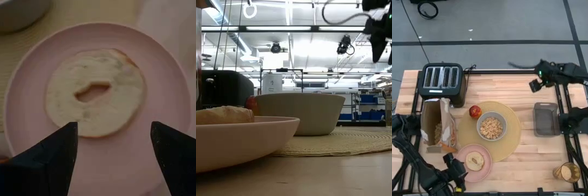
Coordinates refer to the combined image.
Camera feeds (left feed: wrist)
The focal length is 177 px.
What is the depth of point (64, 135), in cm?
8.2
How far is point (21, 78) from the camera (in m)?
0.204
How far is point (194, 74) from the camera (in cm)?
22.0
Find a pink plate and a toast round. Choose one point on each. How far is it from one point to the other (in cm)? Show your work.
Pink plate: pixel (35, 76), depth ≈ 21.1 cm
Toast round: pixel (96, 93), depth ≈ 19.8 cm
Difference in the image plane ≈ 7.6 cm
Depth difference = 21.1 - 19.8 = 1.3 cm
Distance = √(difference in the image plane² + depth difference²) = √(7.6² + 1.3²) = 7.7 cm
